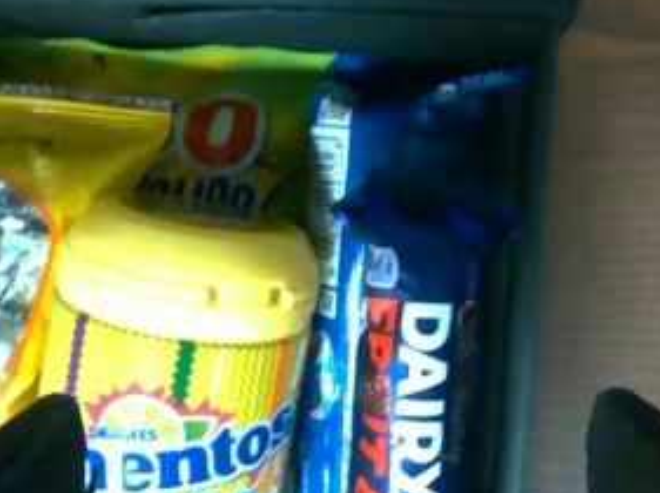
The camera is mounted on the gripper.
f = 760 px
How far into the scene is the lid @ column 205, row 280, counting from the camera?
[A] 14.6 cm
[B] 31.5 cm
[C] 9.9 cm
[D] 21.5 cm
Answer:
A
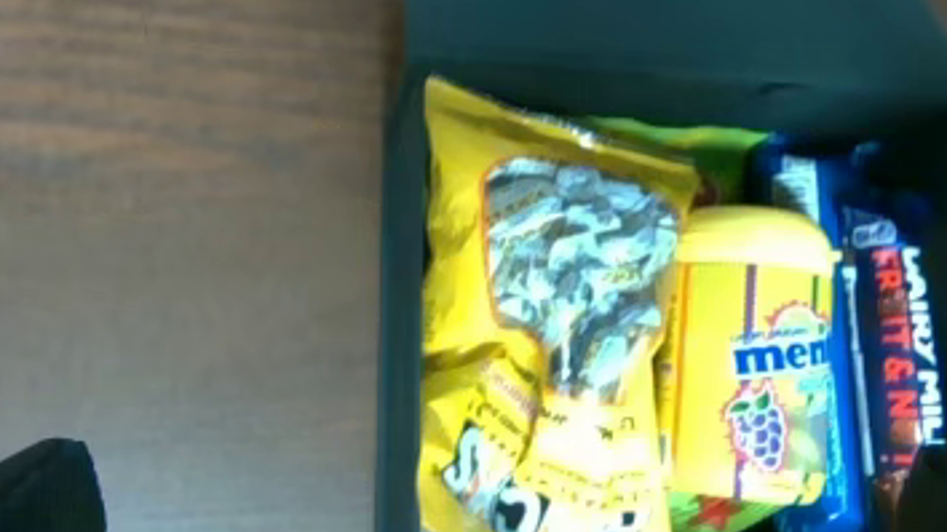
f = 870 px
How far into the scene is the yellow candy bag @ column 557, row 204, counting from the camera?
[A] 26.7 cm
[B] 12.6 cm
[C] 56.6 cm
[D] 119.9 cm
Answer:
A
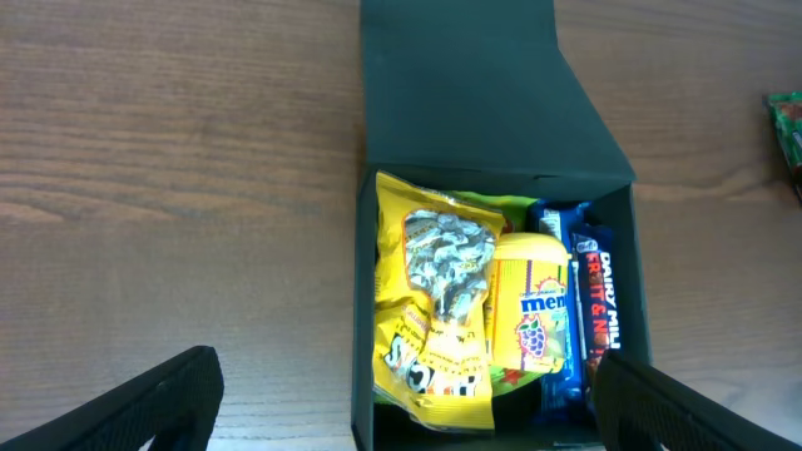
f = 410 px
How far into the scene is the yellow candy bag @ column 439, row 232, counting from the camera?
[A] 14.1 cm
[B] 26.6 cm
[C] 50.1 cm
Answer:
B
